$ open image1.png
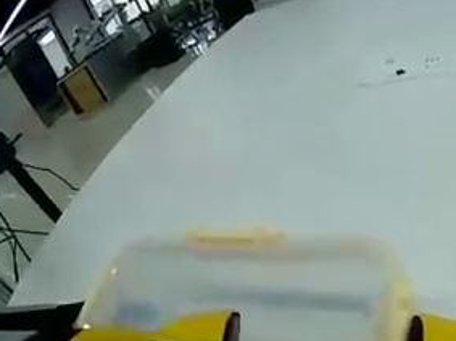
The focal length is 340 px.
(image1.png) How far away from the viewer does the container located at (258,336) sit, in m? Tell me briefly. Around 0.18 metres.
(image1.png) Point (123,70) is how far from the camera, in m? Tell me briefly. 4.80 metres or so.
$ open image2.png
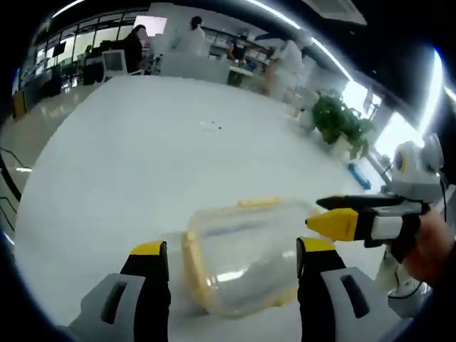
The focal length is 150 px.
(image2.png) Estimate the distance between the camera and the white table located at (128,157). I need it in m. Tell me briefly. Looks like 0.23 metres.
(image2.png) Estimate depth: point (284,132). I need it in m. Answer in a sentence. The camera is 0.58 metres from point (284,132).
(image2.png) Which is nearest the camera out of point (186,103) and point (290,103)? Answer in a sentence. Point (186,103) is nearer the lens.
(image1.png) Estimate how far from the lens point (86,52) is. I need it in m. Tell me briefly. 4.88 metres, roughly.
